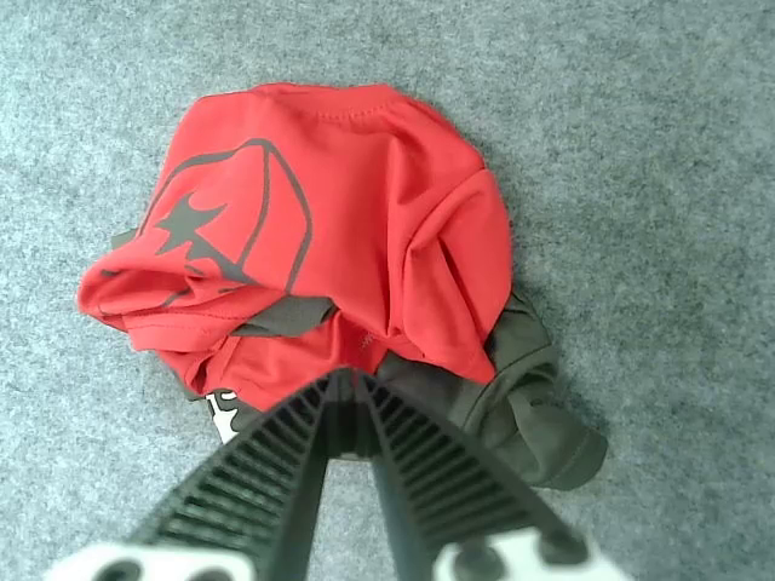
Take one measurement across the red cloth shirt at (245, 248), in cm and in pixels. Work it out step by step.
Real size ≈ 18.0 cm
Endpoints: (91, 268), (506, 217)
Size in the image = √((506 − 91)² + (268 − 217)²) = 418 px
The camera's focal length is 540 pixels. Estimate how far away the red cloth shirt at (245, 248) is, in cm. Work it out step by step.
Distance from the camera = focal length × real size / size in the image = 540 × 18.0 / 418 = 23.3 cm
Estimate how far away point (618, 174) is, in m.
0.283
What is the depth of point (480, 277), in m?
0.246
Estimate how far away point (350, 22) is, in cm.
30.2
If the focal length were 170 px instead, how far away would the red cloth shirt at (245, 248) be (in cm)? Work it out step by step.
Distance from the camera = focal length × real size / size in the image = 170 × 18.0 / 418 = 7.3 cm
